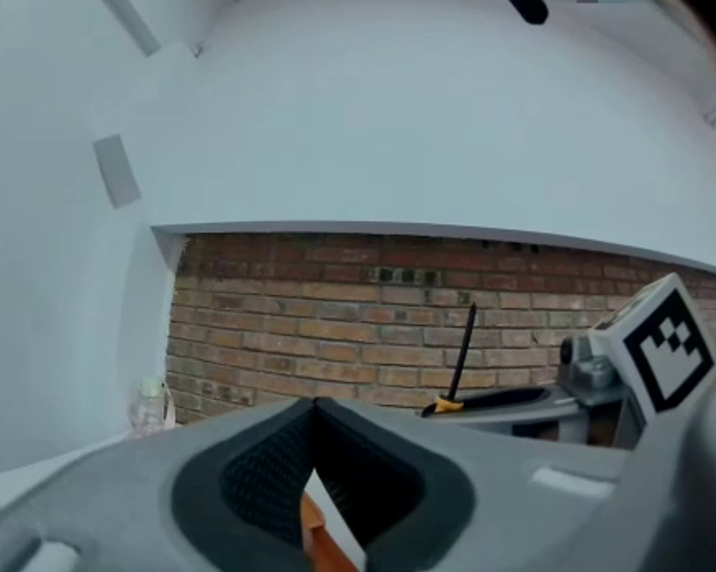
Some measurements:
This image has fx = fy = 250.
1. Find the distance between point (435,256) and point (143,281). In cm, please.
The distance is about 92.8 cm.
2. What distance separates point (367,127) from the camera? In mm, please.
Approximately 664 mm.
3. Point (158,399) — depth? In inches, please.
About 21.4 in.
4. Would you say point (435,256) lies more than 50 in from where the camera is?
no
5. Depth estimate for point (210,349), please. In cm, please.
70.3 cm.
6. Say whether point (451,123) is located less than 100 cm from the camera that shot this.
yes
